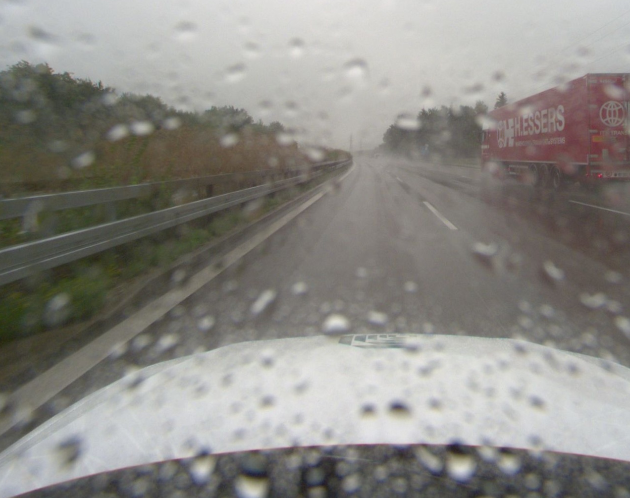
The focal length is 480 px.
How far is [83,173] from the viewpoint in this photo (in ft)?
26.9

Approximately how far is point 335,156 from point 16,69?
93.9ft

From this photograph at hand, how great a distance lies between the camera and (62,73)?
4584 centimetres

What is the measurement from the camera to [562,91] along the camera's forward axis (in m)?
13.5

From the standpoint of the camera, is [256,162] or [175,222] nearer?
[175,222]

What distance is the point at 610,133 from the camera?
13.1 m

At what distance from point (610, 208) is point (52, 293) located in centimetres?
1216

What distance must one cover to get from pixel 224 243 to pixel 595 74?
1060 cm

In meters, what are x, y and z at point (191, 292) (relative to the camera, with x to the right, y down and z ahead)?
(-1.38, 0.44, 5.95)

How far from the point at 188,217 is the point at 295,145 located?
17.0m

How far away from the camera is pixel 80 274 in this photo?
18.8ft

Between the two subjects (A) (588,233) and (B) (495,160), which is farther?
(B) (495,160)

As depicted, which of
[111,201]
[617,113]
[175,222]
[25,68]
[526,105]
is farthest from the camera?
[25,68]

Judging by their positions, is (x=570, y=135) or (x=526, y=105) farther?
(x=526, y=105)

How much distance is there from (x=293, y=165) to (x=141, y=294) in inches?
692

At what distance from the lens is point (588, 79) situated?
1321 centimetres

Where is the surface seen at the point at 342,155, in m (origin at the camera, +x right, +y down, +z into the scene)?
(2.80, -8.99, 45.83)

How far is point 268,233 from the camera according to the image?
9.94 meters

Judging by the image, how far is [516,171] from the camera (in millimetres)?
23711

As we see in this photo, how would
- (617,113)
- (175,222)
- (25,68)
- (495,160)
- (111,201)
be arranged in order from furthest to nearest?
1. (25,68)
2. (495,160)
3. (617,113)
4. (175,222)
5. (111,201)

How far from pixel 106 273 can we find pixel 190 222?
11.4ft

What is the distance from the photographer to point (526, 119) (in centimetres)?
2021

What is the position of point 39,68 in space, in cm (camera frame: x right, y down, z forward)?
(-2431, -1606, 4364)
